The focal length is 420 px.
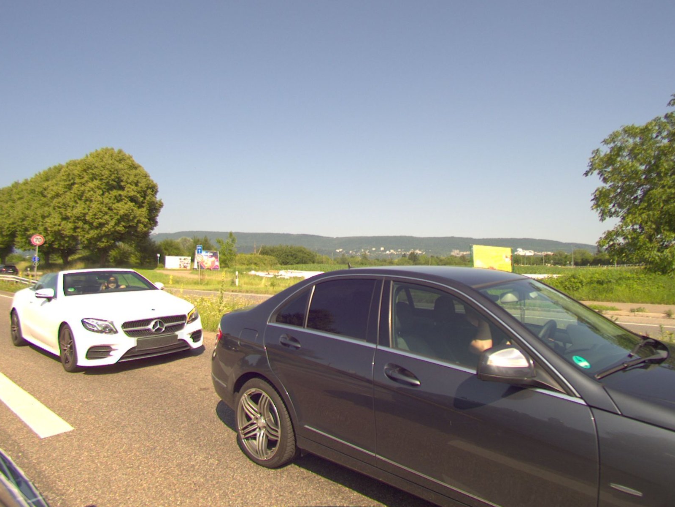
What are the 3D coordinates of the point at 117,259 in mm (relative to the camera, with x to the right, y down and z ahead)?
(-37751, 1007, 71940)

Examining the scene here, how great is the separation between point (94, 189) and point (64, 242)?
40.2 ft

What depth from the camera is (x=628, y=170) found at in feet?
74.6

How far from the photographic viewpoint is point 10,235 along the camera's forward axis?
68.4 metres

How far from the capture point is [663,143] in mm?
21069

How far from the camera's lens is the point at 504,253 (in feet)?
84.4

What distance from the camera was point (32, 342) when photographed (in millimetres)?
7827

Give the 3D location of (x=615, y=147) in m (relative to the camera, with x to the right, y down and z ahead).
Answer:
(16.36, -6.08, 24.90)

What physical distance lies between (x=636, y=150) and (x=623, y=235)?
5031mm

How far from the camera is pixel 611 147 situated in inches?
979

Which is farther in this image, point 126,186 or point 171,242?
point 171,242

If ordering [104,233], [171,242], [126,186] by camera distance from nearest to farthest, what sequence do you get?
1. [104,233]
2. [126,186]
3. [171,242]

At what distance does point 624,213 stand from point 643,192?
145cm

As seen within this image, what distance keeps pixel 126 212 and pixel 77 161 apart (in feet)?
39.0

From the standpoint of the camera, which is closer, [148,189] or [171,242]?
[148,189]

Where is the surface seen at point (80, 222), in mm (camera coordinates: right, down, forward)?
(-30421, -3606, 49628)

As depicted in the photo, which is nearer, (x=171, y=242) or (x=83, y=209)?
(x=83, y=209)

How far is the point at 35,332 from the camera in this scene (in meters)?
6.65

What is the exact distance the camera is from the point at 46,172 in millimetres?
65228

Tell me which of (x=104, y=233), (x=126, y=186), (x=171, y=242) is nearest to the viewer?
(x=104, y=233)

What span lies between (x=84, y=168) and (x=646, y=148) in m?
56.8

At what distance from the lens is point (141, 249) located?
67467 mm

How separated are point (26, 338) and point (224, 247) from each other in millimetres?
65690
